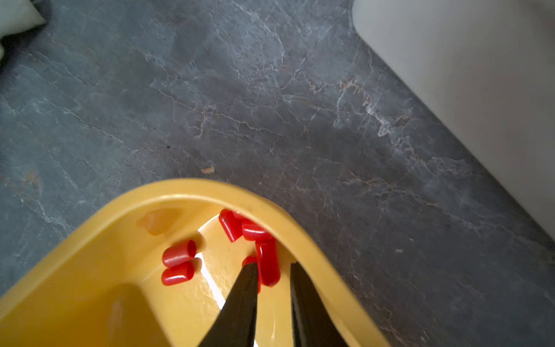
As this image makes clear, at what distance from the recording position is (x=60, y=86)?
5.70 inches

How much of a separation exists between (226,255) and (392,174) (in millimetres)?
107

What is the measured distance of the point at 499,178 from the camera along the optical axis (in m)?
0.101

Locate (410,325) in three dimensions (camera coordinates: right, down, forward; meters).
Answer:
(0.076, 0.081, 0.107)

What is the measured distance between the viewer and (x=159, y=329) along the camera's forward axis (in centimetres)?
12.3

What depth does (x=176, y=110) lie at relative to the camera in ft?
0.430

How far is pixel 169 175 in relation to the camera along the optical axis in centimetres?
13.0

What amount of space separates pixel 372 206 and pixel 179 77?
0.474 ft

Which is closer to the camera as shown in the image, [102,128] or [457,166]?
[457,166]

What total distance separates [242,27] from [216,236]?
0.125 m

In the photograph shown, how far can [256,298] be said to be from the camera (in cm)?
8.4

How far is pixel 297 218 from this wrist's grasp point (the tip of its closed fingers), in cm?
3.5

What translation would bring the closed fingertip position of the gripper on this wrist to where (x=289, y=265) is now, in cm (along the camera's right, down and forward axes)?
(0.9, 0.1, 1.6)

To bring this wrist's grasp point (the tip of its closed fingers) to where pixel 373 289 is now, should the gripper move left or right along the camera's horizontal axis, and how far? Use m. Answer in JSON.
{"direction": "right", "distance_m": 0.056}

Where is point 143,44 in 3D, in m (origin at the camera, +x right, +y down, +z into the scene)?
(-0.091, -0.081, 0.136)

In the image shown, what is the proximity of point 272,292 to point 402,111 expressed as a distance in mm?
123

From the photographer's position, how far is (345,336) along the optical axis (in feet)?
0.209

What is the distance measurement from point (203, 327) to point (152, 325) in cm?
3.4

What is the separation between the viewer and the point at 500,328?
0.332ft

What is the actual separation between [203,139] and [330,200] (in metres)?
0.088

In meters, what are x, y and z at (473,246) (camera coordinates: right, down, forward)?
(0.107, 0.039, 0.104)

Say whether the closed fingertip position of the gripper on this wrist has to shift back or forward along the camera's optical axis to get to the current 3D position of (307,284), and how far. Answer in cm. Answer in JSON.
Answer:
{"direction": "back", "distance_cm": 1.8}

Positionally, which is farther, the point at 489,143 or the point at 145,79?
the point at 145,79

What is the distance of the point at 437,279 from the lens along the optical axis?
106mm

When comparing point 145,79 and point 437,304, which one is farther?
point 145,79
